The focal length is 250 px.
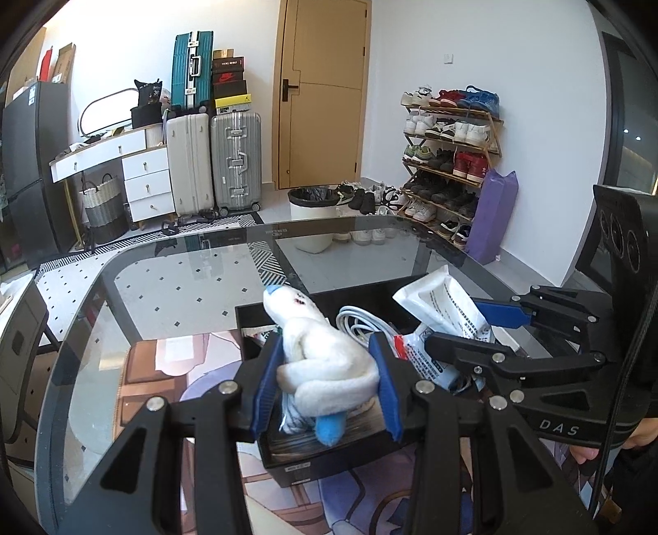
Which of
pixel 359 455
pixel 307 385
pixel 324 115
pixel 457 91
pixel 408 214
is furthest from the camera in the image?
pixel 324 115

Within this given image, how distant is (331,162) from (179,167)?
59.02 inches

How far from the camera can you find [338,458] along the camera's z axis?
0.353 feet

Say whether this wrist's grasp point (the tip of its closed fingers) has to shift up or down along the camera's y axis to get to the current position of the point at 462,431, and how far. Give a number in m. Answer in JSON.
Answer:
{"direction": "down", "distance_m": 0.019}

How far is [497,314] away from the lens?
14.8 cm

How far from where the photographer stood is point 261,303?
0.602ft

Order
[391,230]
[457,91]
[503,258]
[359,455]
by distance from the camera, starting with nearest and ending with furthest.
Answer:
1. [359,455]
2. [391,230]
3. [457,91]
4. [503,258]

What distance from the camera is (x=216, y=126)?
4.385 ft

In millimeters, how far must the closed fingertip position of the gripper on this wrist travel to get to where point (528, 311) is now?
141

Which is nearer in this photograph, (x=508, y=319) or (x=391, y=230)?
(x=508, y=319)

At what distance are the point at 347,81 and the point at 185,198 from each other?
1.832 m

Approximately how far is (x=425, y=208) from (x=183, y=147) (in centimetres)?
175.1

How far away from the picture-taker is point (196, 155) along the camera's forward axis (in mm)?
1381

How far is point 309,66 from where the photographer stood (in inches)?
67.21

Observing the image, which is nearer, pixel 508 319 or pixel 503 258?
pixel 508 319

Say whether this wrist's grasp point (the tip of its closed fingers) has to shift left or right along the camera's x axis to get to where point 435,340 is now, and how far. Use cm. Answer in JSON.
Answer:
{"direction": "right", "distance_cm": 6.4}

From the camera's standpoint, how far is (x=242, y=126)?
139.7 cm

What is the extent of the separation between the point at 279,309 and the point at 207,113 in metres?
1.793

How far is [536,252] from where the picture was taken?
1127 millimetres

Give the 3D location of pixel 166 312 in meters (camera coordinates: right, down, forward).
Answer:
(-0.208, 0.049, 0.277)

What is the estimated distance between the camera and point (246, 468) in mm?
135

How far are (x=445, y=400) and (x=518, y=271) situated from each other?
1.649 meters

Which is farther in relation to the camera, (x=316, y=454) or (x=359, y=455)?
(x=359, y=455)

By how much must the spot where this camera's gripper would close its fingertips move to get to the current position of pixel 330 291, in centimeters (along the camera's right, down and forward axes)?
(0.3, -2.1, 6.8)

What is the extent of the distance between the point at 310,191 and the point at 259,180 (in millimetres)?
584

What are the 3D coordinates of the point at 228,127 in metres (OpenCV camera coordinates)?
(-0.648, -0.960, 1.366)

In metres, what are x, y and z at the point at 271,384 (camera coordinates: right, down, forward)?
(-0.022, 0.043, 0.090)
